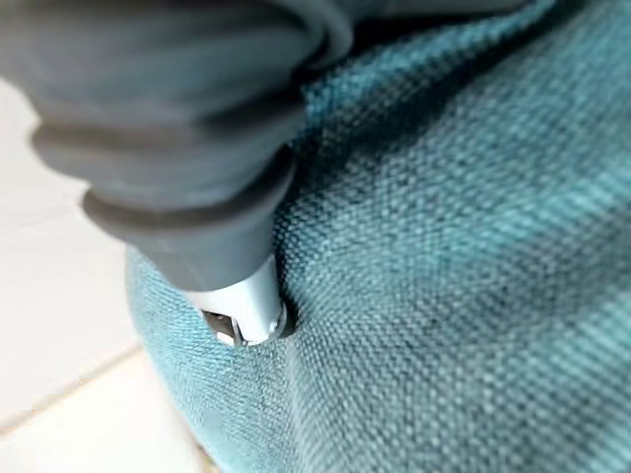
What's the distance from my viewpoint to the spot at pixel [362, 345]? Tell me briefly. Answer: About 9.4 centimeters from the camera.
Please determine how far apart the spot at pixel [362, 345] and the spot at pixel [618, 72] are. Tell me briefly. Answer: Roughly 8.1 centimeters in a straight line.
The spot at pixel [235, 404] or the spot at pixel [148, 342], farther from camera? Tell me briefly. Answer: The spot at pixel [148, 342] is further away.
